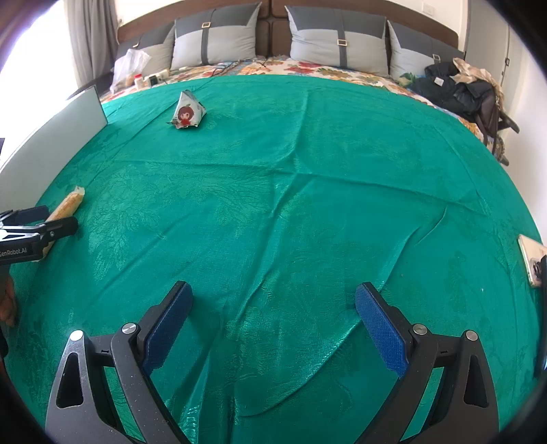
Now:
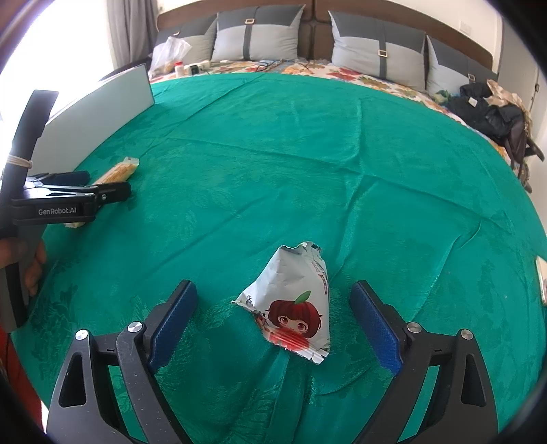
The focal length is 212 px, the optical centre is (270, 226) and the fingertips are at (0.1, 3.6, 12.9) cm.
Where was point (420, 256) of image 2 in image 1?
[364, 260]
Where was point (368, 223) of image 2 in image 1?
[296, 229]
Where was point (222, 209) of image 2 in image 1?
[150, 231]
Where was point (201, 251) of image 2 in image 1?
[132, 276]
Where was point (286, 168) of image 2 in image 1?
[214, 178]
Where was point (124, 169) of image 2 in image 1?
[72, 200]
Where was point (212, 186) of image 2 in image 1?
[143, 209]
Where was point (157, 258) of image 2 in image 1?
[99, 285]
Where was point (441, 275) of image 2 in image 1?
[391, 279]
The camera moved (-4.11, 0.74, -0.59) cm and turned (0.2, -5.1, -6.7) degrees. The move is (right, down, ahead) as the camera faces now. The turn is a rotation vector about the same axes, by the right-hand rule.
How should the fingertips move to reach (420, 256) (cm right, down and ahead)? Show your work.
Match in image 1: (364, 260)
Lens distortion: too large to triangulate
Depth ≈ 12.2 cm
Right of the camera ≈ 10.7 cm
Down from the camera ≈ 2.2 cm
Offset = (right, down, depth) − fingertips = (10.7, 2.2, 12.2) − (0.1, 3.6, 12.9) = (10.6, -1.4, -0.7) cm
Would the fingertips close on that exact spot? no
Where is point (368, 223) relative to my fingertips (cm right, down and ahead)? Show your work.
Match in image 1: (296, 229)
Lens distortion: too large to triangulate
Depth ≈ 14.1 cm
Right of the camera ≈ 7.0 cm
Down from the camera ≈ -0.2 cm
Offset = (right, down, depth) − fingertips = (7.0, -0.2, 14.1) − (0.1, 3.6, 12.9) = (6.9, -3.8, 1.2) cm
Would the fingertips close on that exact spot? no
